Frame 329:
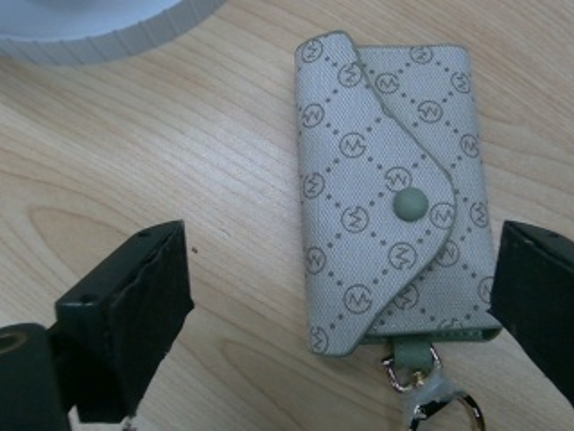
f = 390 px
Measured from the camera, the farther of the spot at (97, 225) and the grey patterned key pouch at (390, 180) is the spot at (97, 225).
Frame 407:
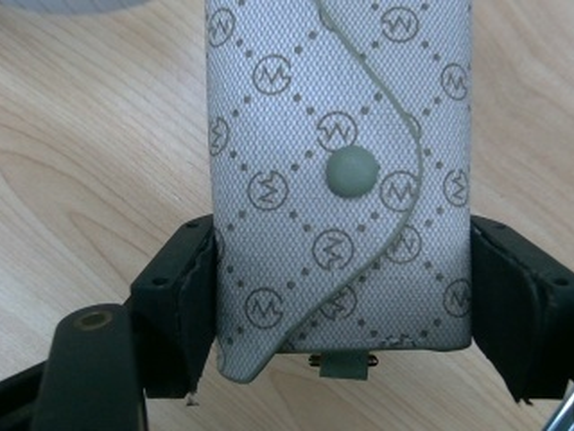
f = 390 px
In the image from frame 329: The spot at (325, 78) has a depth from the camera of 5.1 in.
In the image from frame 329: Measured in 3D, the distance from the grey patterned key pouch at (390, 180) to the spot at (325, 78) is 1.6 in.
